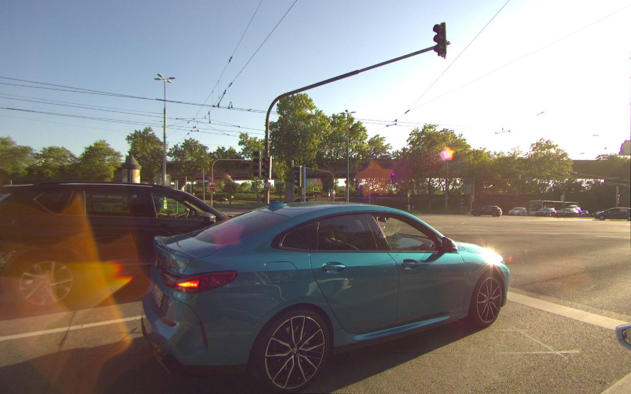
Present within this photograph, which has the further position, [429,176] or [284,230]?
[429,176]

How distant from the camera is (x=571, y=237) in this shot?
13.6m

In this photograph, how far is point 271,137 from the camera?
50.1 meters

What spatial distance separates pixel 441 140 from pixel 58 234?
7223 centimetres

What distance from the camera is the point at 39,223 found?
4210 mm

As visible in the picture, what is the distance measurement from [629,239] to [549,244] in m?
4.59

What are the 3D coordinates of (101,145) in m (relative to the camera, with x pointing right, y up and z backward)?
(-48.94, 11.80, -73.27)

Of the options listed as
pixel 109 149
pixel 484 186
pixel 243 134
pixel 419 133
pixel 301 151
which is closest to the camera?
pixel 243 134

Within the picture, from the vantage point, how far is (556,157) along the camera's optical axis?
79.3 metres

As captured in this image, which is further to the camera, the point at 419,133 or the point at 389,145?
the point at 389,145

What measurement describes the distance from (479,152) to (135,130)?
7218cm

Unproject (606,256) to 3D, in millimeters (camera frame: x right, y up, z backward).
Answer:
(7878, -1510, -8825)

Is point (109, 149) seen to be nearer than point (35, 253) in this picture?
No

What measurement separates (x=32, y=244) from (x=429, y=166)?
69.3 m

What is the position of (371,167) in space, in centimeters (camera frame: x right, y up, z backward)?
(1320, 753, -7906)

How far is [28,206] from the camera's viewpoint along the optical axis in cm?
422

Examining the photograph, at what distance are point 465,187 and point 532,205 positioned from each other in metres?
16.1

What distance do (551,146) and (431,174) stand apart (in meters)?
35.3

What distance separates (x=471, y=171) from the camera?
66446mm

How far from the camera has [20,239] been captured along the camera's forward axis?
161 inches

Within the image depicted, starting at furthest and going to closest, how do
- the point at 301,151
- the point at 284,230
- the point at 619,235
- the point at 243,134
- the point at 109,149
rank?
the point at 109,149, the point at 301,151, the point at 243,134, the point at 619,235, the point at 284,230

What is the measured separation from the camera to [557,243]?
37.8 feet

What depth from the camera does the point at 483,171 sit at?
218ft
